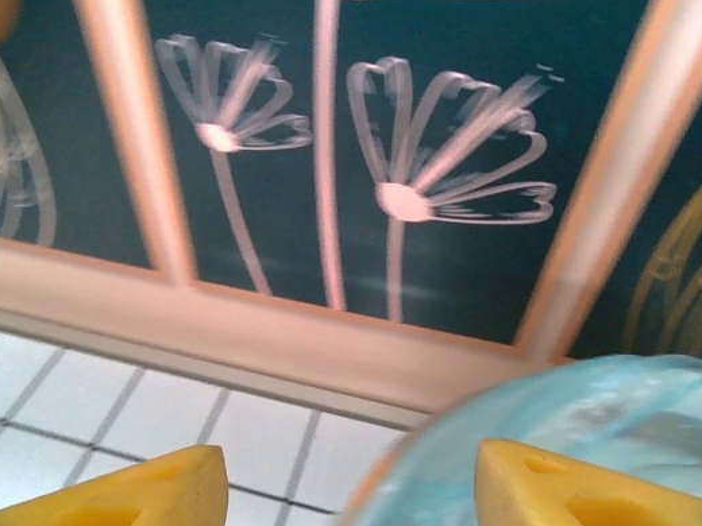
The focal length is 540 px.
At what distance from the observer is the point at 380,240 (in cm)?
43.5

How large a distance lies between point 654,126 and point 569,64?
0.217 ft

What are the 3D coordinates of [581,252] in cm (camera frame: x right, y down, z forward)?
(17.0, -0.7, 39.8)

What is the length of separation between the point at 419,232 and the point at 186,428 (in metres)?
0.31

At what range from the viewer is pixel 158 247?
503 mm

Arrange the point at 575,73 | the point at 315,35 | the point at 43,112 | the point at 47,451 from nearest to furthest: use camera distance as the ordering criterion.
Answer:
1. the point at 575,73
2. the point at 315,35
3. the point at 43,112
4. the point at 47,451

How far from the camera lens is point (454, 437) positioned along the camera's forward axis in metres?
0.20

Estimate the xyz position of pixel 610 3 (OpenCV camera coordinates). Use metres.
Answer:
(0.138, -0.138, 0.288)

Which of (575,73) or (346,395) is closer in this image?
(575,73)

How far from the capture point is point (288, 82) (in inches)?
14.27

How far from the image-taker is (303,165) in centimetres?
40.4

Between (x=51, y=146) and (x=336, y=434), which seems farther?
(x=336, y=434)

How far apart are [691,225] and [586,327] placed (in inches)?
4.69

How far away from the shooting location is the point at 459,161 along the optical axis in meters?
0.37

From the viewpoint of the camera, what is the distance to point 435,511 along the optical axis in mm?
190

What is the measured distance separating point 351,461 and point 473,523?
32.5 centimetres

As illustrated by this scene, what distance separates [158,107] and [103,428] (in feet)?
1.07

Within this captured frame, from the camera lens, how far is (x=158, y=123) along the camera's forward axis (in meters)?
0.41

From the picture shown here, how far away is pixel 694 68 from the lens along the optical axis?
0.30 metres

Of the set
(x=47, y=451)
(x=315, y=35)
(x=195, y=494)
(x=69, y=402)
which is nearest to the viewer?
(x=195, y=494)

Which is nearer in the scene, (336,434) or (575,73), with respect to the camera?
(575,73)

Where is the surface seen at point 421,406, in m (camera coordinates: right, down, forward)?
(0.074, 0.150, 0.556)

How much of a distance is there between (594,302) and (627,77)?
0.601 feet
